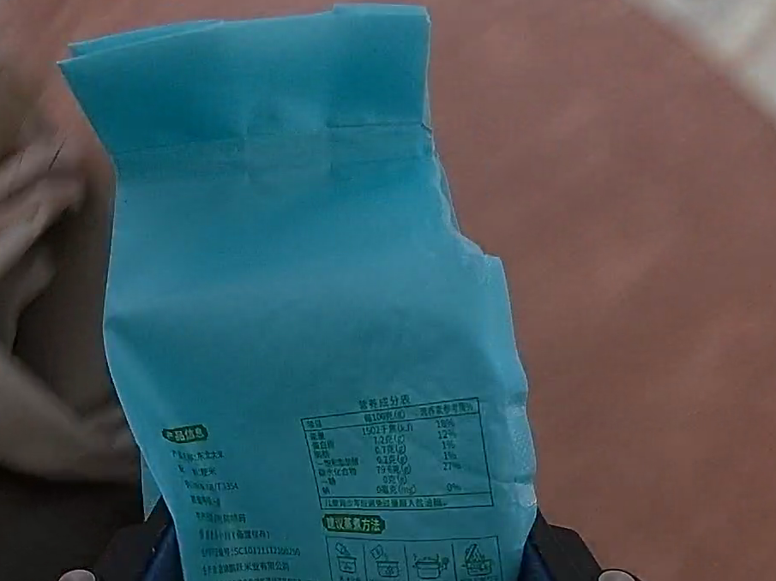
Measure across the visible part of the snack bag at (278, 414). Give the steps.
Physical size ≈ 7.3 cm
Edges: (134, 437), (525, 375)
Size in pixels = √((525 − 134)² + (437 − 375)²) = 396 px
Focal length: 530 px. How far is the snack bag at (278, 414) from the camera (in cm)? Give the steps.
Depth = focal length × physical size ÷ size in pixels = 530 × 7.3 ÷ 396 = 9.8 cm
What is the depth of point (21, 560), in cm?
59.6
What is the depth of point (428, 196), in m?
0.095
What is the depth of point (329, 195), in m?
0.094
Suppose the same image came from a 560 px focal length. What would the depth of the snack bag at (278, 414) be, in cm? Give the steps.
Depth = focal length × physical size ÷ size in pixels = 560 × 7.3 ÷ 396 = 10.3 cm
